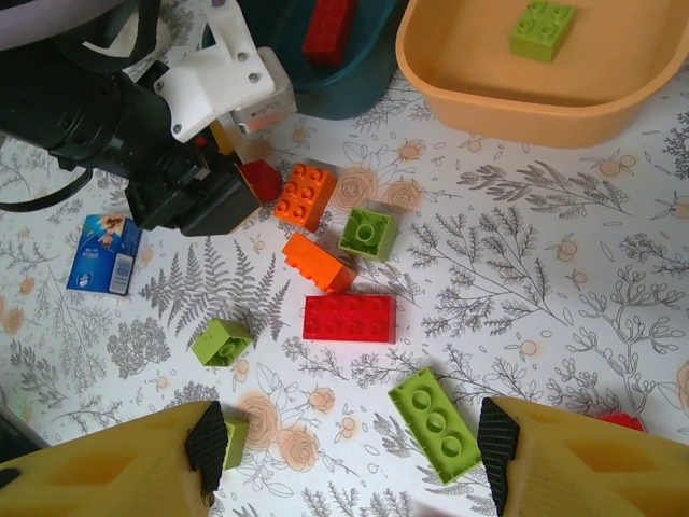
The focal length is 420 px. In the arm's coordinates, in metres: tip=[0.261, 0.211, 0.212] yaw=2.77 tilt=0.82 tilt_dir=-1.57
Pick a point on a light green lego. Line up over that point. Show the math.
Light green lego: pixel (542, 31)
Where the gripper would land: (461, 401)
Error right in the picture ≈ 0.082 m
Error up in the picture ≈ 0.240 m
Picture right, in the arm's axes = (cos(yaw), sin(yaw)) = (cos(2.77), sin(2.77)) = (-0.932, 0.363)
Picture up, in the arm's axes = (-sin(yaw), cos(yaw)) = (-0.363, -0.932)
Move = error right × picture right + error up × picture up = 0.082 × (-0.932, 0.363) + 0.240 × (-0.363, -0.932) = (-0.164, -0.194) m
New position = tip + move = (0.261, 0.211) + (-0.164, -0.194) = (0.097, 0.017) m
Length of the move = √((-0.164)² + (-0.194)²) = 0.254 m
Lined up already (within 0.02 m)? 0.254 ≥ 0.02, so no
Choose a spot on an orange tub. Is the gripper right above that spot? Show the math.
Orange tub: pixel (626, 47)
Where the gripper would land: (461, 401)
Error right in the picture ≈ 0.135 m
Error up in the picture ≈ 0.227 m
Picture right, in the arm's axes = (cos(yaw), sin(yaw)) = (cos(2.77), sin(2.77)) = (-0.932, 0.363)
Picture up, in the arm's axes = (-sin(yaw), cos(yaw)) = (-0.363, -0.932)
Move = error right × picture right + error up × picture up = 0.135 × (-0.932, 0.363) + 0.227 × (-0.363, -0.932) = (-0.208, -0.163) m
New position = tip + move = (0.261, 0.211) + (-0.208, -0.163) = (0.053, 0.048) m
Length of the move = √((-0.208)² + (-0.163)²) = 0.264 m
Lined up (within 0.02 m)? 0.264 ≥ 0.02, so no
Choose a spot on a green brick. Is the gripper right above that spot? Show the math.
Green brick: pixel (429, 414)
Where the gripper would land: (461, 401)
Error right in the picture ≈ -0.019 m
Error up in the picture ≈ -0.007 m
Picture right, in the arm's axes = (cos(yaw), sin(yaw)) = (cos(2.77), sin(2.77)) = (-0.932, 0.363)
Picture up, in the arm's axes = (-sin(yaw), cos(yaw)) = (-0.363, -0.932)
Move = error right × picture right + error up × picture up = -0.019 × (-0.932, 0.363) + (-0.007) × (-0.363, -0.932) = (0.020, 0.000) m
New position = tip + move = (0.261, 0.211) + (0.020, 0.000) = (0.281, 0.211) m
Length of the move = √(0.020² + 0.000²) = 0.02000 m
Lined up (within 0.02 m)? 0.02000 ≥ 0.02, so no
